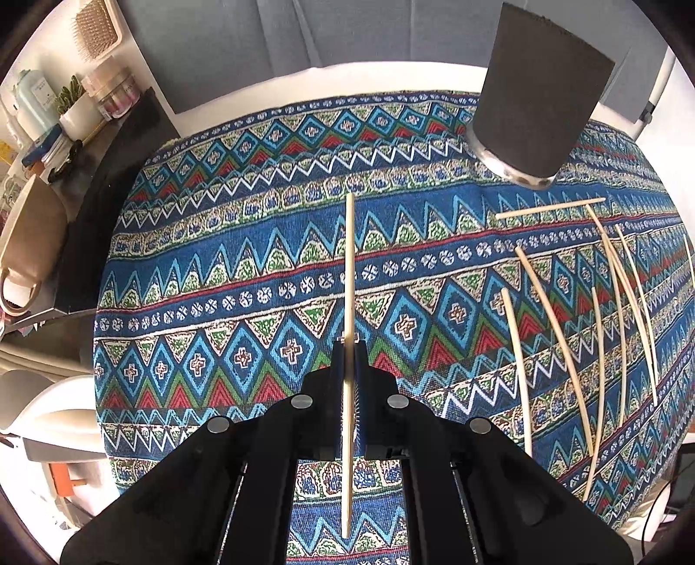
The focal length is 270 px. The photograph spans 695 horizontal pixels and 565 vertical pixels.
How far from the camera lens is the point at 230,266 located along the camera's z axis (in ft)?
0.62

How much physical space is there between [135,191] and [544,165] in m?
0.44

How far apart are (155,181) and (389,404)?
0.33 meters

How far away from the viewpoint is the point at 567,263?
0.18 m

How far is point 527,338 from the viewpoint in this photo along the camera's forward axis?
15.7 cm

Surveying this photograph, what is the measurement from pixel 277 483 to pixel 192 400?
154 millimetres

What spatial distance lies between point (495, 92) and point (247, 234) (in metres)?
0.25

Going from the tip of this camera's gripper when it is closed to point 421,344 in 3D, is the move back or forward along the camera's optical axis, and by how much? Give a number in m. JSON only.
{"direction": "forward", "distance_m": 0.032}

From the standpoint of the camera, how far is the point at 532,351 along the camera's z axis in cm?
15.2

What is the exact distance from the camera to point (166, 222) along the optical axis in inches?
8.43

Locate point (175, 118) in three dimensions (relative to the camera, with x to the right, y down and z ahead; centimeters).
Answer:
(-29.0, -28.0, 31.7)

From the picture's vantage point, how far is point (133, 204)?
21.7cm

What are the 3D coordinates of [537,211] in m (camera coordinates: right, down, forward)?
(0.174, -0.065, 0.191)

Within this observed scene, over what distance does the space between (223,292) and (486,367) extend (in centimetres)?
19.2

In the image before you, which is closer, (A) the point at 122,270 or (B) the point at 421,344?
(B) the point at 421,344

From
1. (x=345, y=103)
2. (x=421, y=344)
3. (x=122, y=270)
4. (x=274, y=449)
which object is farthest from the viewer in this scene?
(x=345, y=103)

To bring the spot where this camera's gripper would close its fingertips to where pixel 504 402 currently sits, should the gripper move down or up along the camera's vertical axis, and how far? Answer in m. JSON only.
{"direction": "down", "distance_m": 0.045}

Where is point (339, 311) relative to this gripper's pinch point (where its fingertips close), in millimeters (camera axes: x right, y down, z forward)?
(-5, -16, 43)

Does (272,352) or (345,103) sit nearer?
(272,352)

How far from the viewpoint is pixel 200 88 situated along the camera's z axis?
0.28 meters

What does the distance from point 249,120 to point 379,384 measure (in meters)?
0.30

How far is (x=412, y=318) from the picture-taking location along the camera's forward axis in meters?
0.17

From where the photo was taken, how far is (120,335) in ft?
0.54

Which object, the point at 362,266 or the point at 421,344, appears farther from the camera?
the point at 362,266

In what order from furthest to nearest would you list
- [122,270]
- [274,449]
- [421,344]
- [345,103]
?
[345,103], [122,270], [421,344], [274,449]

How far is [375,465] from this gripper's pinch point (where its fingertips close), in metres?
0.08

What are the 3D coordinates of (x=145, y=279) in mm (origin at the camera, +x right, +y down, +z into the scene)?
(-181, -4, 191)
